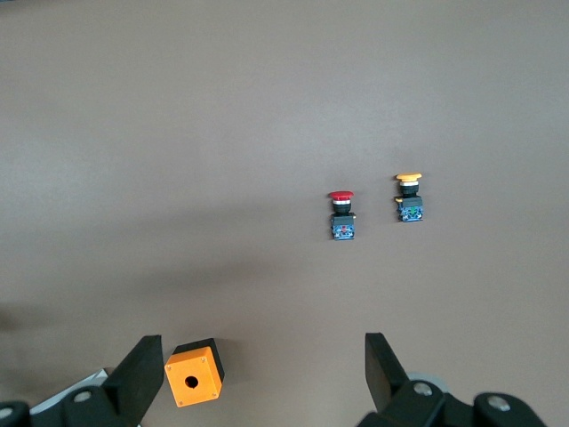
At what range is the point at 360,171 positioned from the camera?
57.1cm

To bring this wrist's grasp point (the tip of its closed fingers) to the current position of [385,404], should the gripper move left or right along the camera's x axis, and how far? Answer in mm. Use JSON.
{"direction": "right", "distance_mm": 45}

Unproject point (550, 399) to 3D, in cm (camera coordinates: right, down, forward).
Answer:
(48.5, 33.9, 62.7)

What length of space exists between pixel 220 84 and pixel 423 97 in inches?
12.96

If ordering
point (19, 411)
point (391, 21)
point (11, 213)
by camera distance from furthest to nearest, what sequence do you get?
1. point (11, 213)
2. point (391, 21)
3. point (19, 411)

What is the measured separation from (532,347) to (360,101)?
53.5cm

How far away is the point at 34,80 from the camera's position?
55.3 centimetres

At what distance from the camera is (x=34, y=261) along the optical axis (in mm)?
596

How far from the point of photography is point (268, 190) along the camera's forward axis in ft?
1.89

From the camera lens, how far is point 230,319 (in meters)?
0.61

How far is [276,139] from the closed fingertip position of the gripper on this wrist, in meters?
0.44

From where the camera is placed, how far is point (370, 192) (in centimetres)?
57.6

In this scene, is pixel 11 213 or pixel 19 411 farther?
pixel 11 213

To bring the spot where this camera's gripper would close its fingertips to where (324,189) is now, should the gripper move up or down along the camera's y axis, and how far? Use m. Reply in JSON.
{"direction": "up", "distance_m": 0.103}

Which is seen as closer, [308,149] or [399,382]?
[399,382]

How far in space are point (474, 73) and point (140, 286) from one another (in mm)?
661

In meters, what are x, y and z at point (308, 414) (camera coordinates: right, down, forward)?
(0.041, 0.370, 0.635)

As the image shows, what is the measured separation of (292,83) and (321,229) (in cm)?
24.4

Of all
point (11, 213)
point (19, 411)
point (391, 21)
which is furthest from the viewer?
point (11, 213)

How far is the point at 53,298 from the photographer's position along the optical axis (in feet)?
1.99

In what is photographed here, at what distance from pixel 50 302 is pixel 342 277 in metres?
0.52

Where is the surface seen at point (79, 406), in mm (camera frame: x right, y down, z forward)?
(-60, 56, 99)

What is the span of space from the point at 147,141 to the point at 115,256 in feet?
0.68

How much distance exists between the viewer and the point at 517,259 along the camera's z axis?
0.59 m

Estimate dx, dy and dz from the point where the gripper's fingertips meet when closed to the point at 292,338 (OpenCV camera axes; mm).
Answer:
(20, 161, 451)

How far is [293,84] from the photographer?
21.71 inches

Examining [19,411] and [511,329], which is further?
[511,329]
